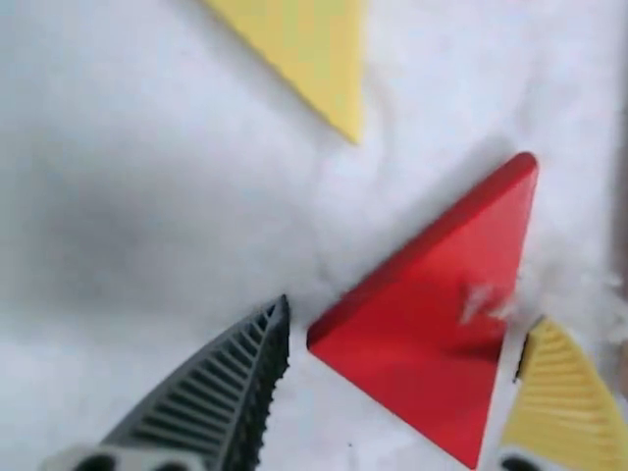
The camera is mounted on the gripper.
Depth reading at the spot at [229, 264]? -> 109 millimetres or so.
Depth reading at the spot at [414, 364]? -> 115 millimetres or so.
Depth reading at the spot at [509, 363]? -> 123 millimetres or so.
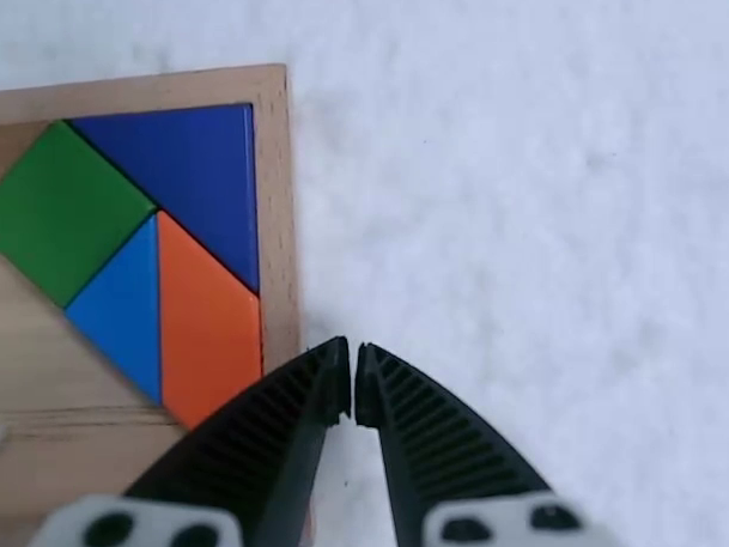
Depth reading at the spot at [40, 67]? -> 152 millimetres or so.
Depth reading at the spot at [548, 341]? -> 139 millimetres or so.
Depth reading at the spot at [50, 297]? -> 139 millimetres or so.
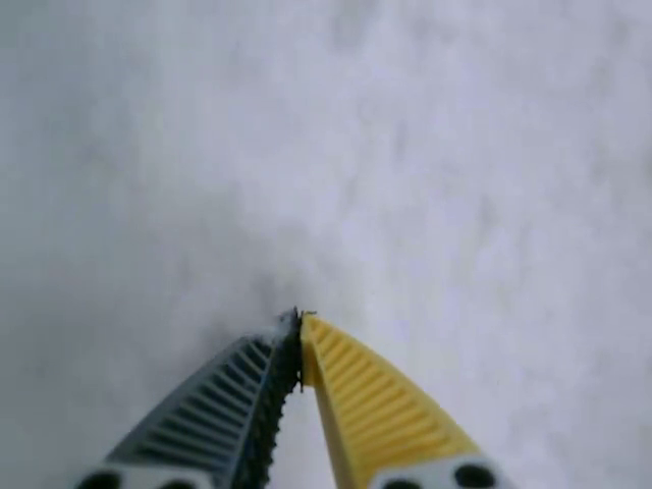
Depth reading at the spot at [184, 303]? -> 132 millimetres or so.
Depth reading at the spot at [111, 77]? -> 121 millimetres or so.
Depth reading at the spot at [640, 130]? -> 113 millimetres or so.
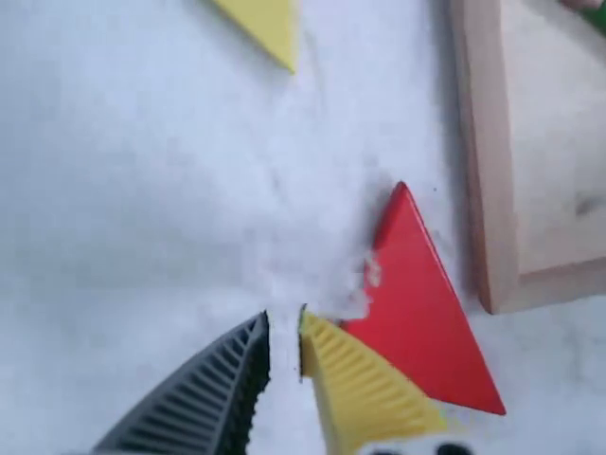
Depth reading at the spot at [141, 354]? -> 166 millimetres or so.
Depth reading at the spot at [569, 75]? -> 126 millimetres or so.
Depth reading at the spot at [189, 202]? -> 143 millimetres or so.
